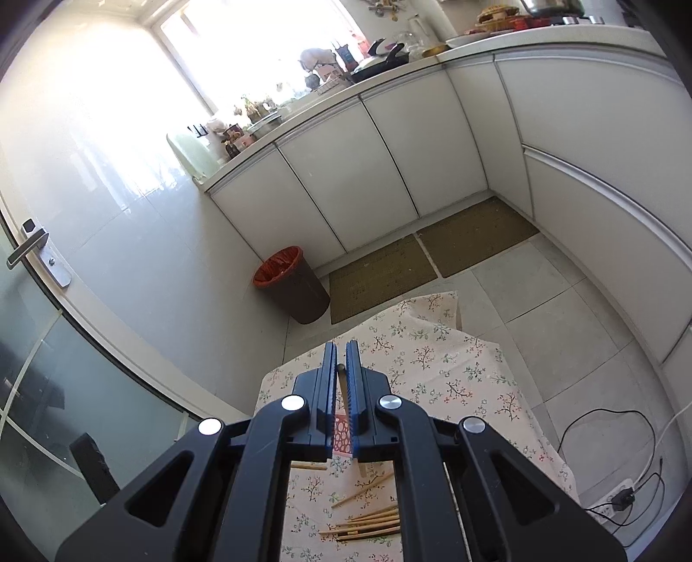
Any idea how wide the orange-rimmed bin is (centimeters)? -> Width-wise, the orange-rimmed bin comes in at 21.8cm.
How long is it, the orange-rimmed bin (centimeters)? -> Physically, the orange-rimmed bin is about 37.0cm in length.
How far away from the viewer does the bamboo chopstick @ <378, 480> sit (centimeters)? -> The bamboo chopstick @ <378, 480> appears at a camera distance of 38.0cm.
